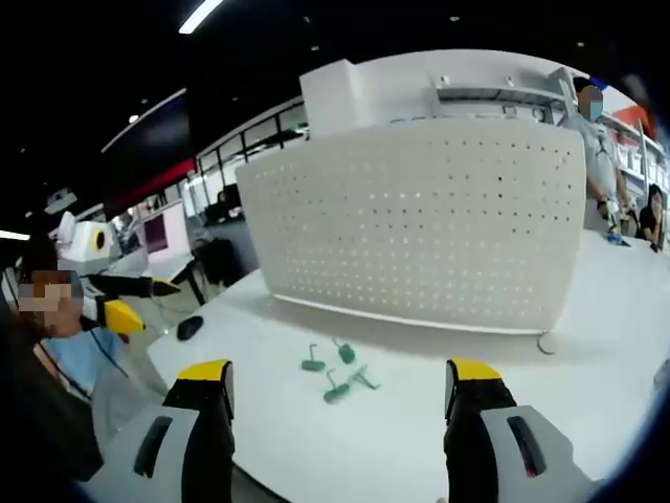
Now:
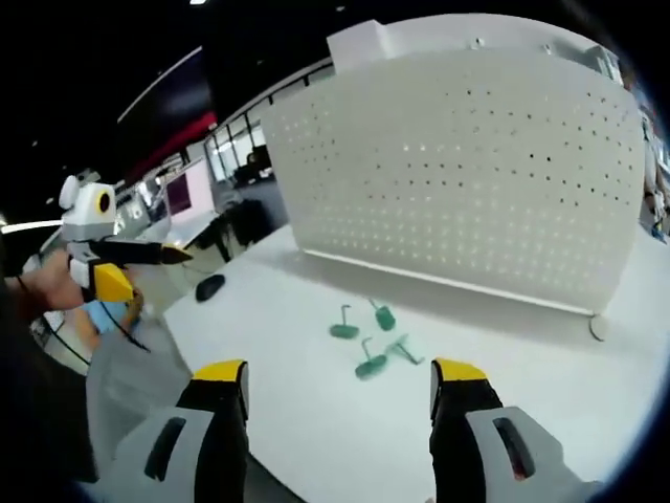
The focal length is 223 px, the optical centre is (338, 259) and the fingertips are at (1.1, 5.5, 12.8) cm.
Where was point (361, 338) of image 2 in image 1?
[326, 370]
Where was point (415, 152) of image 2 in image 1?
[379, 200]
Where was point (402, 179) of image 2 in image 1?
[367, 224]
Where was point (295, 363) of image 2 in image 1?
[272, 393]
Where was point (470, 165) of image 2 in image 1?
[429, 209]
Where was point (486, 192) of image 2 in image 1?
[443, 231]
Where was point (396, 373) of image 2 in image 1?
[358, 398]
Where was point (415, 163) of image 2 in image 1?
[379, 210]
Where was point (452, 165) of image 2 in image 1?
[413, 209]
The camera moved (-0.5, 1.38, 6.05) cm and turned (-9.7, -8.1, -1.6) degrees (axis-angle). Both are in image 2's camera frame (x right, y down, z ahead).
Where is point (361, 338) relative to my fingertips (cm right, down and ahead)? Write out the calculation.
Match in image 1: (326, 370)
Lens distortion: too large to triangulate
Depth ≈ 30.6 cm
Right of the camera ≈ 3.3 cm
Down from the camera ≈ 11.3 cm
From the fingertips = (right, down, depth) − fingertips = (3.3, 11.3, 30.6) − (1.1, 5.5, 12.8) = (2.2, 5.8, 17.8) cm
Would the fingertips close on that exact spot? no
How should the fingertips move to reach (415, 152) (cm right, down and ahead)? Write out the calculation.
Match in image 1: (379, 200)
Lens distortion: too large to triangulate
Depth ≈ 27.3 cm
Right of the camera ≈ 10.7 cm
Down from the camera ≈ -15.0 cm
From the fingertips = (right, down, depth) − fingertips = (10.7, -15.0, 27.3) − (1.1, 5.5, 12.8) = (9.6, -20.5, 14.5) cm
Would the fingertips close on that exact spot? no
